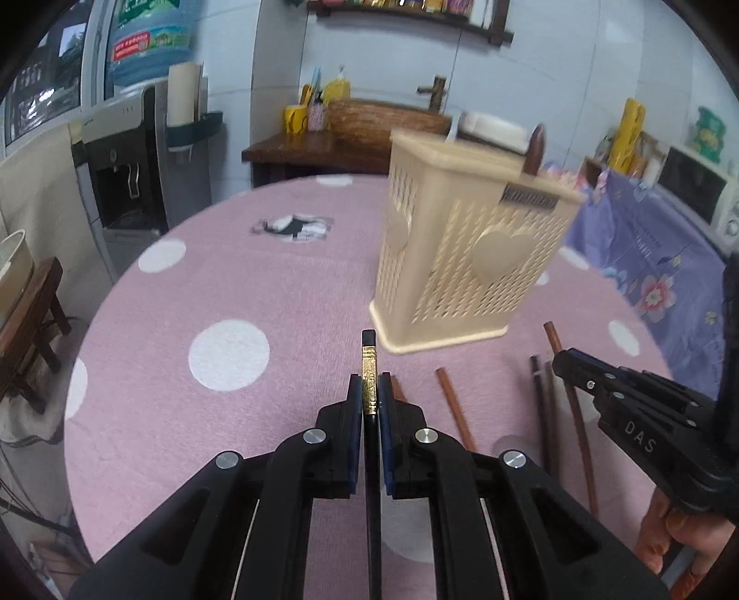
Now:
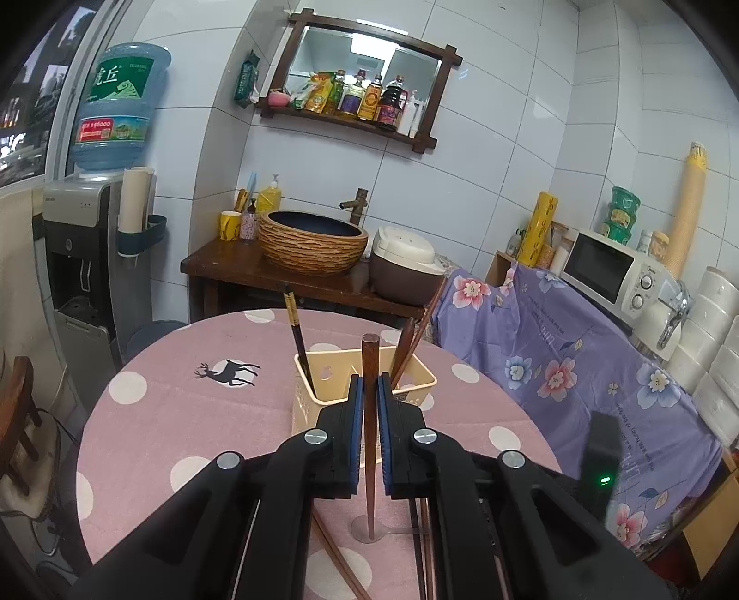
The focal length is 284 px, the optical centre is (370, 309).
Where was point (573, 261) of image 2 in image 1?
[666, 176]
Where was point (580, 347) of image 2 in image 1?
[679, 264]
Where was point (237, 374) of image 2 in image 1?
[304, 228]
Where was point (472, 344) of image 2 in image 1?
[570, 241]
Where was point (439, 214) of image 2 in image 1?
[523, 108]
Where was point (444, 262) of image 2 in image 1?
hidden
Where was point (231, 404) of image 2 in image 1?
[293, 257]
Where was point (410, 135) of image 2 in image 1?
[484, 26]
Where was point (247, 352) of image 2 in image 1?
[319, 208]
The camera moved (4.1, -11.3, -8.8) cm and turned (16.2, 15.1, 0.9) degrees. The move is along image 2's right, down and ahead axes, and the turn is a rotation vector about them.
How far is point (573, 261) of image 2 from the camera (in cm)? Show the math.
Same point in image 1: (666, 176)
Lens distortion: too large to triangulate
Depth ≈ 94.2 cm
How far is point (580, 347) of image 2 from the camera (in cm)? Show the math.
Same point in image 1: (679, 264)
Lens distortion: too large to triangulate
Depth ≈ 74.0 cm
